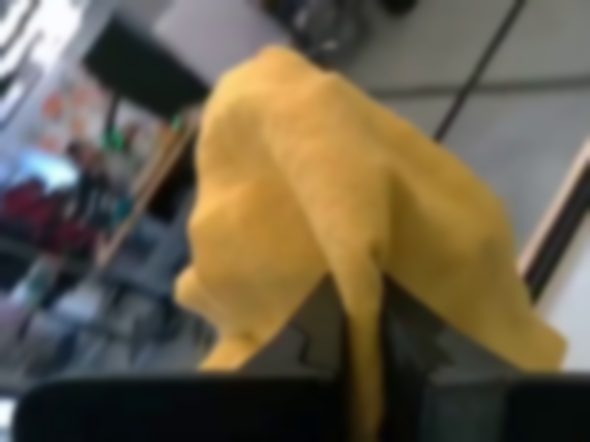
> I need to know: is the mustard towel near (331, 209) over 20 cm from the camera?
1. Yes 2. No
2
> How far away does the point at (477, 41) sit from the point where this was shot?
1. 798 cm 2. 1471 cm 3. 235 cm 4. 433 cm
3
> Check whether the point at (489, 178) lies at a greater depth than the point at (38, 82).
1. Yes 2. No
2
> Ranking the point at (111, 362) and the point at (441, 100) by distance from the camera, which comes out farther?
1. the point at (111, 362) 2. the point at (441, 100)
1
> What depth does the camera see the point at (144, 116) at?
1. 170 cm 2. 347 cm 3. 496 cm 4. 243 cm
2
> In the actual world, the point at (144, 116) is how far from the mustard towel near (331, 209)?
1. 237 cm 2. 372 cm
2
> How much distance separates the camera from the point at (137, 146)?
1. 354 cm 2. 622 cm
1
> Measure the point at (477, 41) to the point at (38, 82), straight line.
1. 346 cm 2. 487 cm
1
